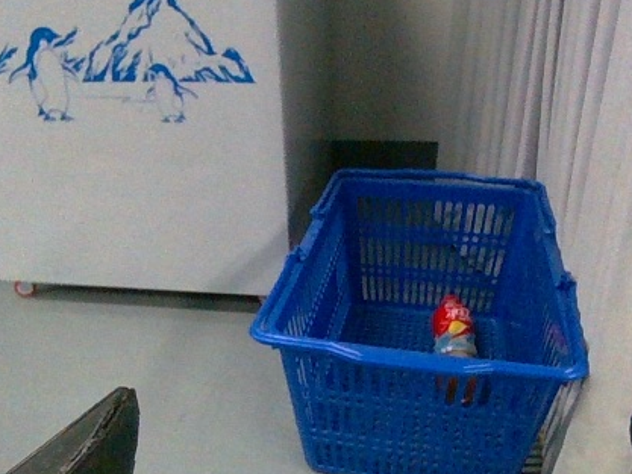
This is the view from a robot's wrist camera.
Question: What depth would a depth sensor at the camera report for the spot at pixel (600, 317)? Answer in m.
Answer: 0.525 m

Question: does the camera sit more than 0.07 m from the spot at pixel (108, 464)
Answer: yes

Question: Verify: the spot at pixel (525, 38) has smaller depth from the camera than the spot at pixel (379, 436).
Answer: no

